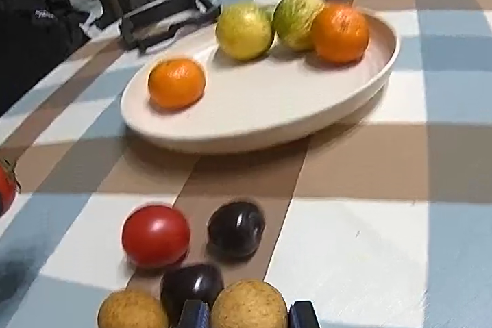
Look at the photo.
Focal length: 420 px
To drag a selection box from the center of the tan fruit at pixel (247, 313) to the center of the tomato at pixel (156, 232) in top-origin pixel coordinates, would the y displacement be negative or positive?
Negative.
Looking through the camera, which side of the tan fruit at pixel (247, 313) does the tomato at pixel (156, 232) not sit on, right or left?
Right.
Raising the minimum range of a depth filter until one of the tan fruit at pixel (247, 313) or the tomato at pixel (156, 232) is dropped, which goes first?
The tan fruit.
Stitching this image onto the right end of a panorama, would the tomato at pixel (156, 232) sit nearer the stitch line than the far edge?
Yes.
